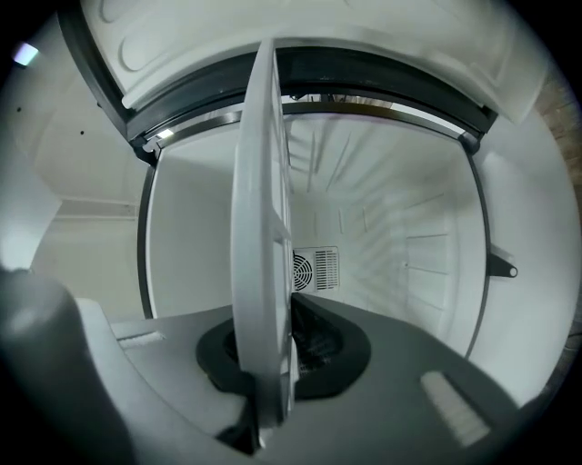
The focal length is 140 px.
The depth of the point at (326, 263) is thirty centimetres.
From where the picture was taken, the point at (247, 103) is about six centimetres away.
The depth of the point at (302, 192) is twenty-nine centimetres.
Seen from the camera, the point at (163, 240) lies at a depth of fourteen centimetres.
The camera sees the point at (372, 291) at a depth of twenty-nine centimetres.
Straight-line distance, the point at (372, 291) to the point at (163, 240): forty-two centimetres.
